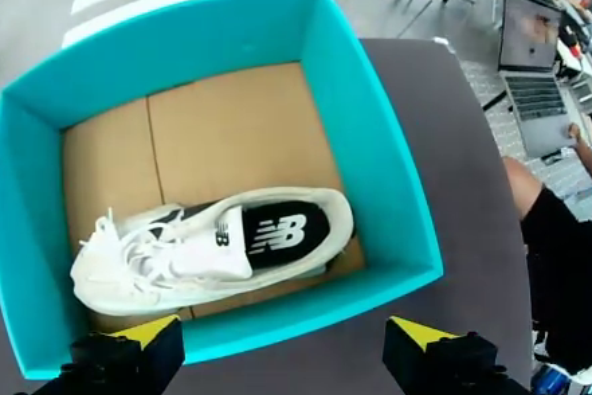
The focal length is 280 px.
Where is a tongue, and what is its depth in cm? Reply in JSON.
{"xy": [214, 251], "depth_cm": 20.3}
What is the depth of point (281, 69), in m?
0.341
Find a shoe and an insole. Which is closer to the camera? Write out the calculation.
Shoe: pixel (175, 257), depth ≈ 21.0 cm
Insole: pixel (282, 230), depth ≈ 27.2 cm
Comparison: 21.0 < 27.2
Closer to the camera: shoe
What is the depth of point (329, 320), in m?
0.178
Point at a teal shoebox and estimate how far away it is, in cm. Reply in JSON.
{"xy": [216, 35], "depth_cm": 25.4}
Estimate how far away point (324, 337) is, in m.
0.310
